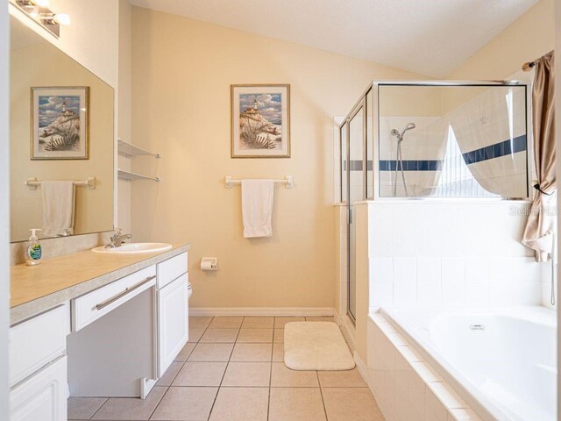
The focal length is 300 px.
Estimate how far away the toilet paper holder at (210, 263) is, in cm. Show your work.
Edges: (200, 264), (217, 264)
Actual size: about 16.6 cm
Size in pixels = 217 - 200 = 17 px
Distance from the camera = focal length * actual size / size in pixels = 300 * 16.6 / 17 = 292.9 cm
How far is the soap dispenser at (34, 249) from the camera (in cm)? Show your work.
Edges: (33, 228), (33, 264)
Actual size: about 16.6 cm
Size in pixels = 264 - 228 = 36 px
Distance from the camera = focal length * actual size / size in pixels = 300 * 16.6 / 36 = 138.3 cm
